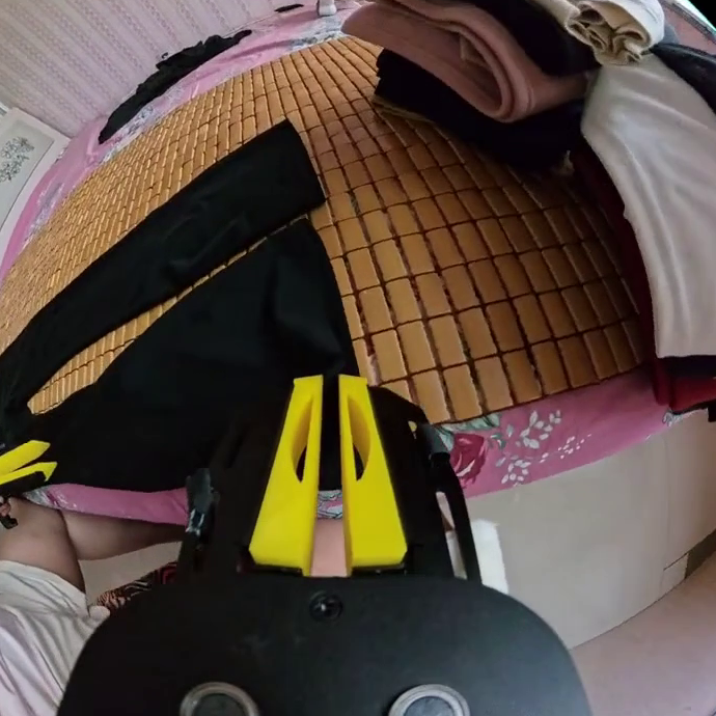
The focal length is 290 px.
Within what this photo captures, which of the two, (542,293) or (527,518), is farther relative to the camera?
(527,518)

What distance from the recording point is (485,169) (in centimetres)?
27.6

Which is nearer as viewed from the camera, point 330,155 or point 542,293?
point 542,293

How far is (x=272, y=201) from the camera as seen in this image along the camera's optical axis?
311 mm

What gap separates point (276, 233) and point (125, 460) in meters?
0.318

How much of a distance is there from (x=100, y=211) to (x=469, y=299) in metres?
0.773

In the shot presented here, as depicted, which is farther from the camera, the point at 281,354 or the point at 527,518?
the point at 527,518

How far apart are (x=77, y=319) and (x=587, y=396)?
2.293 feet

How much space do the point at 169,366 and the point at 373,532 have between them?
0.302m

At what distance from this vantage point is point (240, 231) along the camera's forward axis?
1.012 ft

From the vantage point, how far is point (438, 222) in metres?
0.267

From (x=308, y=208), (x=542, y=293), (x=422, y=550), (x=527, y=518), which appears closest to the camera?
(x=422, y=550)

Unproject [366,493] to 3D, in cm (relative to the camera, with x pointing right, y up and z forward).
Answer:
(0.3, -3.5, 7.0)

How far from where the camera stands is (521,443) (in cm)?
21.4

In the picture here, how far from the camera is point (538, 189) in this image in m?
0.258

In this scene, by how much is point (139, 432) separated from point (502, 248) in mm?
426

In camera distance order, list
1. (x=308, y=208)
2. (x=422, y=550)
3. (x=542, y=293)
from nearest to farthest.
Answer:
(x=422, y=550)
(x=542, y=293)
(x=308, y=208)

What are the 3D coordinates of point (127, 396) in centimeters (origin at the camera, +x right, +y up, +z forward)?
(-27.5, -4.3, 27.7)

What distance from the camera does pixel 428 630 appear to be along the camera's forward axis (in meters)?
0.037

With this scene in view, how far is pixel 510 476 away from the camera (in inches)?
8.95

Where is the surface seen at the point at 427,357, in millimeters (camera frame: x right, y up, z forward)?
(57, 1, 237)

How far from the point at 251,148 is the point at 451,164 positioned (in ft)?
0.935

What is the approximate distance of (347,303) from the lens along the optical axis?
26.1 cm
